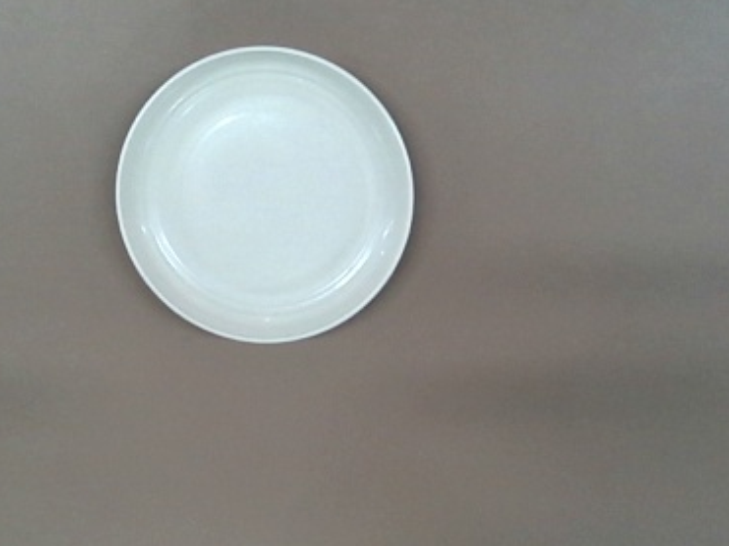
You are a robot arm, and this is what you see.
- which of point (346, 148) and point (523, 523) does the camera see from farther away
- My answer is point (523, 523).
- the depth at the beige plate seen at (266, 197)?
- 52 cm, roughly.
- Need depth of point (46, 91) from the camera.
- 50 cm, roughly.
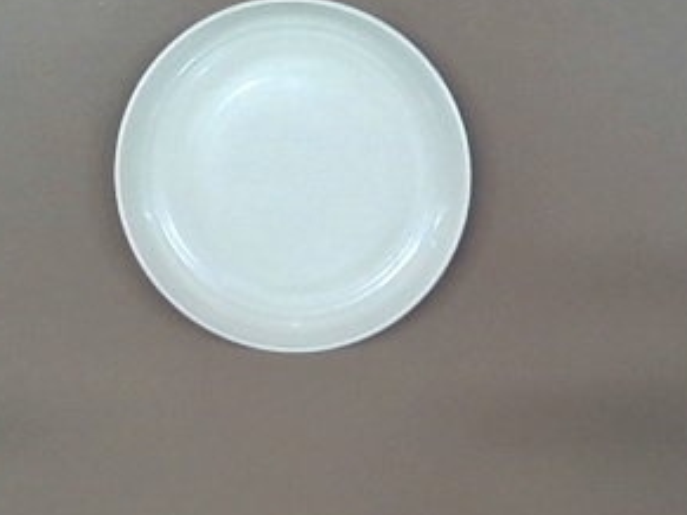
- the depth at point (275, 209)?
- 53 cm, roughly.
- Need depth of the beige plate seen at (296, 175) from the camera.
- 53 cm, roughly.
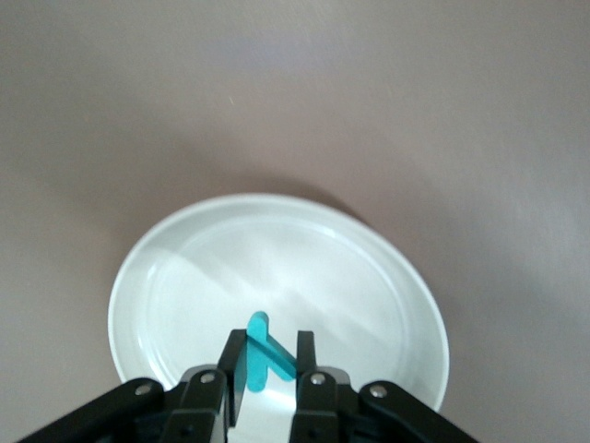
- the depth at point (36, 370)?
- 27 cm, roughly.
- Need depth of the plate seen at (277, 277) from the camera.
- 21 cm, roughly.
